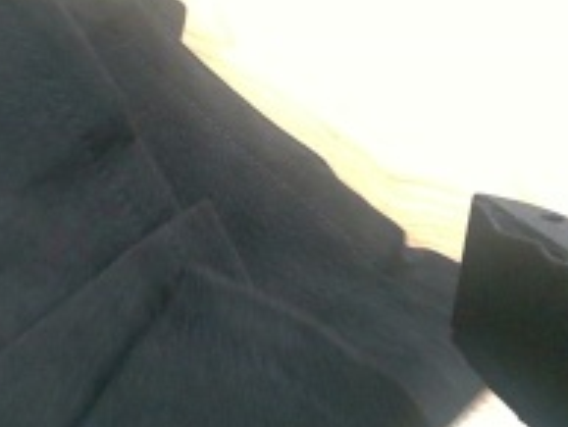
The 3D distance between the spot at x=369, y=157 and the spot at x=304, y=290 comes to 5 cm.
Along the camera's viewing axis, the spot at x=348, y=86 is 20 cm out.
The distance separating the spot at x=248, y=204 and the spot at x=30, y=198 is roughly 6 cm.
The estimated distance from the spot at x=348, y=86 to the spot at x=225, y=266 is 7 cm.
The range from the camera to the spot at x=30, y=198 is 16 cm.
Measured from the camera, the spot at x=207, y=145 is 18 cm away.
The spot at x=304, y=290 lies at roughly 17 cm from the camera.
